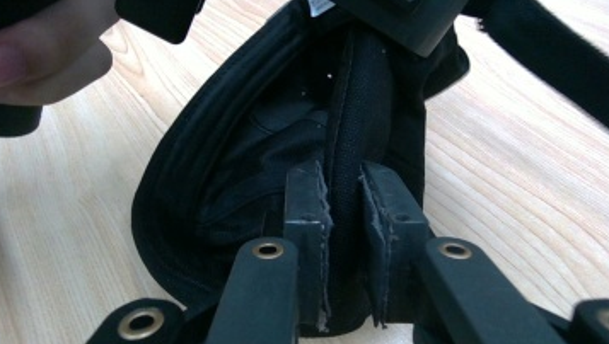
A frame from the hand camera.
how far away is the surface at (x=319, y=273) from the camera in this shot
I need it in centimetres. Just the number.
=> 7.5
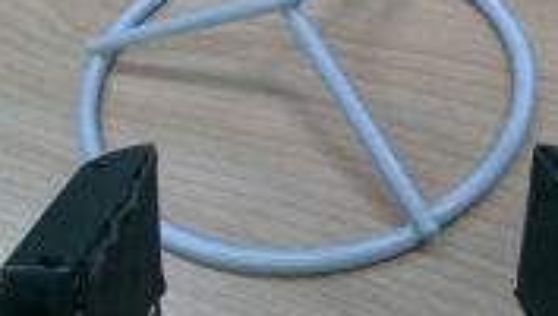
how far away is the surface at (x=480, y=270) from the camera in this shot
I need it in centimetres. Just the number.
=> 16.6
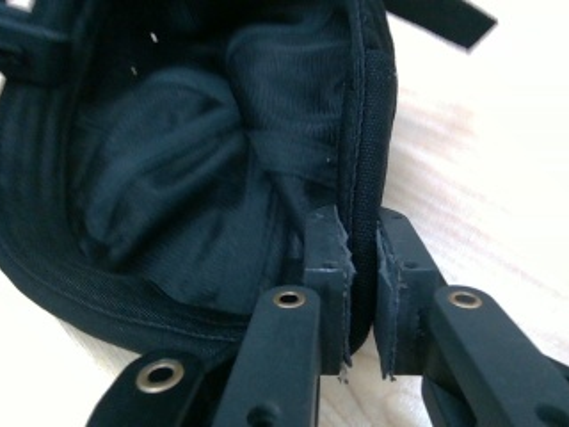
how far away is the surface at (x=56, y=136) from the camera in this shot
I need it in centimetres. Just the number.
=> 18.0
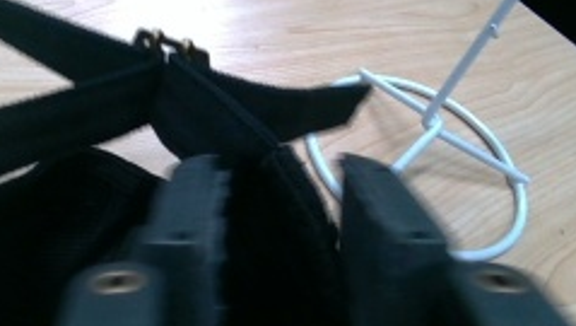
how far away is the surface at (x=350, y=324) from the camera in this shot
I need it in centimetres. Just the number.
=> 9.5
